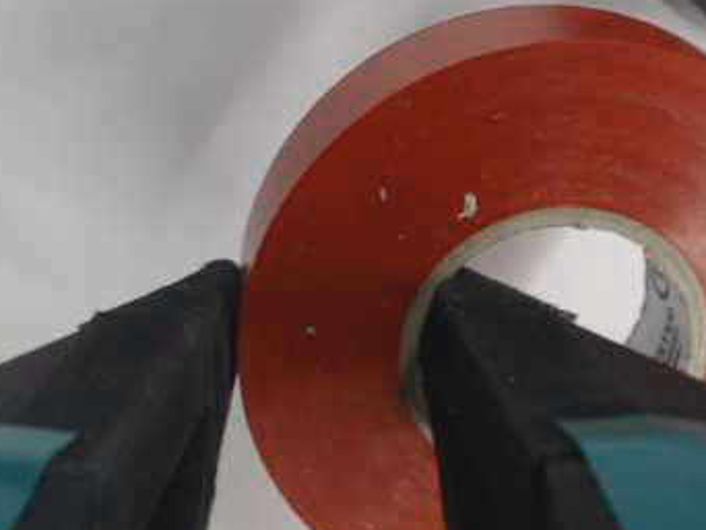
Q1. What's the depth to pixel (407, 318)?
A1. ~12.6 centimeters

Q2. Say the depth of pixel (248, 359).
A2. ~12.6 centimeters

Q3. distance from pixel (653, 339) to pixel (422, 273)?
A3. ~2.7 centimeters

Q4. How far into the scene is pixel (354, 438), counting from the camera?
A4. ~13.0 centimeters

Q5. Any idea how far pixel (354, 438) is from pixel (248, 359)?
A5. ~1.4 centimeters

Q6. Is the camera more than 20 centimeters away from pixel (422, 273)? Reply YES or NO.
A6. NO

Q7. Find the depth of pixel (277, 370).
A7. ~12.7 centimeters

